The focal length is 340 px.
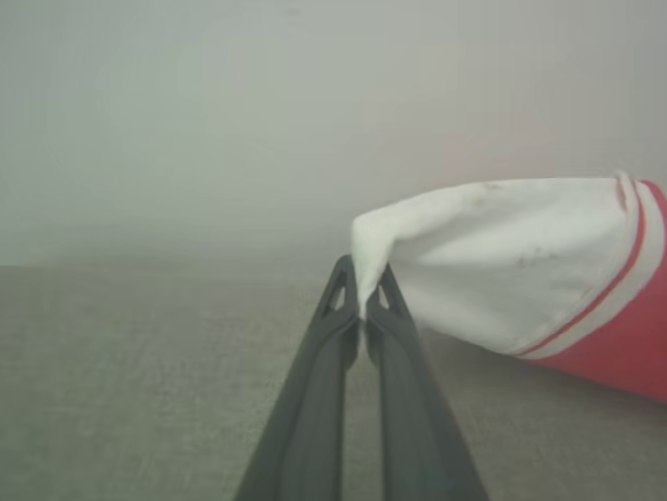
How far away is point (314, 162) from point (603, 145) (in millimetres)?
317

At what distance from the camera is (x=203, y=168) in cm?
40.1

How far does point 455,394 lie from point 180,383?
14.9 cm

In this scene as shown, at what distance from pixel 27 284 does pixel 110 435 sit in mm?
152

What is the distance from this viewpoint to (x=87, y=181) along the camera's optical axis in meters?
0.39

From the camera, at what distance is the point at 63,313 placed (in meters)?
0.23

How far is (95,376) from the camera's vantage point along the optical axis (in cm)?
18.9

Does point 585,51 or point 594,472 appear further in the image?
point 585,51

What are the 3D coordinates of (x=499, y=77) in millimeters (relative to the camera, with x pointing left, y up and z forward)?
(-161, 169, 306)

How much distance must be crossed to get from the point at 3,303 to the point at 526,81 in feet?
1.48

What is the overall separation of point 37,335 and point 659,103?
0.55 m

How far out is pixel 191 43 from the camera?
331 mm

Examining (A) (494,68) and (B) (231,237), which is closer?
(A) (494,68)

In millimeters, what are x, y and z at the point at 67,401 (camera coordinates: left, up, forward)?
(129, -73, 176)

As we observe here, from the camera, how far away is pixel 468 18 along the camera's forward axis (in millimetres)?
284

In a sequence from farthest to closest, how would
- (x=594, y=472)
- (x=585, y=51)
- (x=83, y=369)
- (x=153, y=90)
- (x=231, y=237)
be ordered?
1. (x=231, y=237)
2. (x=153, y=90)
3. (x=585, y=51)
4. (x=83, y=369)
5. (x=594, y=472)

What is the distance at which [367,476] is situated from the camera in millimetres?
150

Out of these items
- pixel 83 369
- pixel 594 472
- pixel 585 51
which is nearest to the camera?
pixel 594 472

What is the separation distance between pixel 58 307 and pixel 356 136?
0.28 meters

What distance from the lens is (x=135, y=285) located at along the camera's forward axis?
254 millimetres

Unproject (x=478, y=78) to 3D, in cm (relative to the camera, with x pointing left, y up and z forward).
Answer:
(-14.0, 16.8, 31.0)

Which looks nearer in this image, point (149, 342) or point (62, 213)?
point (149, 342)

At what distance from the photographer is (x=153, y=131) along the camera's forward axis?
385 mm
